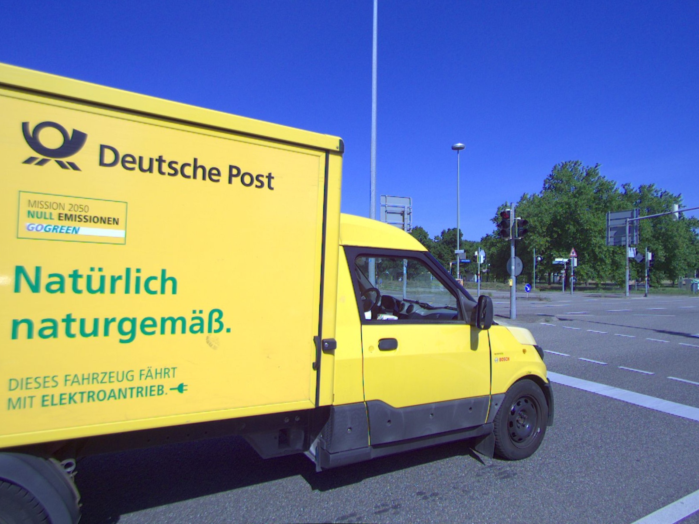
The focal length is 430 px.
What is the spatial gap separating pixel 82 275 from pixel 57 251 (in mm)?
138

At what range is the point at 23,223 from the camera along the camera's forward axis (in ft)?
5.66

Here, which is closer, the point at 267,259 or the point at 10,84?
the point at 10,84

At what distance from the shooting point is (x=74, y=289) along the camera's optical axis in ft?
5.93

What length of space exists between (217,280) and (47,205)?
777 mm

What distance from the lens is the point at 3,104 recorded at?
5.48 feet

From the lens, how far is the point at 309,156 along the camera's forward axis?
93.8 inches

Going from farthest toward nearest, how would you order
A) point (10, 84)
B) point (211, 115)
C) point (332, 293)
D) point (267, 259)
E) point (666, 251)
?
1. point (666, 251)
2. point (332, 293)
3. point (267, 259)
4. point (211, 115)
5. point (10, 84)

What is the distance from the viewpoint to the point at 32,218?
1.74 metres

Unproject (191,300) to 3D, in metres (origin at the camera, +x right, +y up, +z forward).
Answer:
(-0.77, -0.18, 2.05)

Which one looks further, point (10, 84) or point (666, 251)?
point (666, 251)

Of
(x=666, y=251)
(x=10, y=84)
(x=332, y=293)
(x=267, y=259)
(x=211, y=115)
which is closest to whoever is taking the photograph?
(x=10, y=84)

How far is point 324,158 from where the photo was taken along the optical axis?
7.93 feet

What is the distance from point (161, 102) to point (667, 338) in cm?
1122

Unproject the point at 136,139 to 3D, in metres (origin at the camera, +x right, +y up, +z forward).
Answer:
(-0.98, 0.54, 1.94)

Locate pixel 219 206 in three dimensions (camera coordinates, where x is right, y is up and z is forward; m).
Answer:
(-0.66, 0.27, 2.16)

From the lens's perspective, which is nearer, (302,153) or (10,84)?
(10,84)

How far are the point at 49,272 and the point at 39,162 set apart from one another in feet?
1.44

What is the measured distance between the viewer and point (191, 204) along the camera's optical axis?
2.05m

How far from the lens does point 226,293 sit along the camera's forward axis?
2.15m

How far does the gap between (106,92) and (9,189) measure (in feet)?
1.82

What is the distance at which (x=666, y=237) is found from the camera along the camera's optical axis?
192 ft

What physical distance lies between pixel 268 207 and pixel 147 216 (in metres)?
0.60
